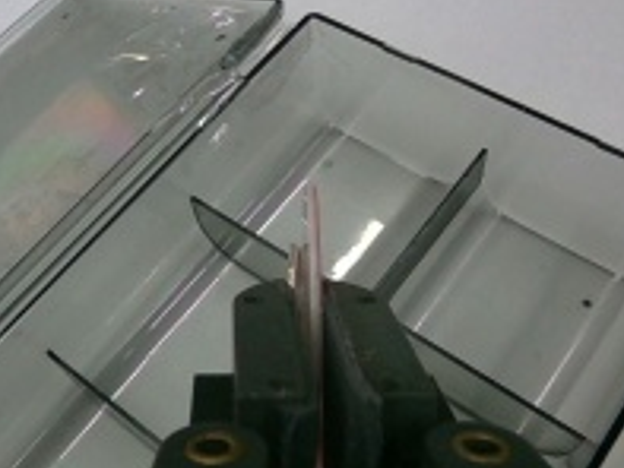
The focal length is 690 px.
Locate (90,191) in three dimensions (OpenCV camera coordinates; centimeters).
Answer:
(-5.9, -1.1, 17.9)

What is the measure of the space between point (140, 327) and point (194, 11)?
4.24 inches

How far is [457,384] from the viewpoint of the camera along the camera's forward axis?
0.177 meters

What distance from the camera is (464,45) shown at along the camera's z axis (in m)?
0.259

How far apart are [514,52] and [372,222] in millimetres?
87

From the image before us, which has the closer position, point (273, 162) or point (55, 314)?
point (55, 314)

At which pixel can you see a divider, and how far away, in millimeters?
(432,222), 195 millimeters

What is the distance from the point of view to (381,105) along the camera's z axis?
8.57 inches

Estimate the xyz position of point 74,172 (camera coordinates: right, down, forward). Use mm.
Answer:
(-68, -18, 193)

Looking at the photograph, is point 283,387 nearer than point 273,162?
Yes

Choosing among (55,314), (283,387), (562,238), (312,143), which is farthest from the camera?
(312,143)

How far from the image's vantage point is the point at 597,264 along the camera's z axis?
0.209m

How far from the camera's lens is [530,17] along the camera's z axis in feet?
0.867

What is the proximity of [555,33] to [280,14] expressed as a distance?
0.354 ft

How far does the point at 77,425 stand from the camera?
188 mm

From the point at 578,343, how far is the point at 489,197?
2.06 inches

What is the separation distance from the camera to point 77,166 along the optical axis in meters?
0.195

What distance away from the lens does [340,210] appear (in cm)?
22.3

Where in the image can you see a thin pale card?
[315, 267]
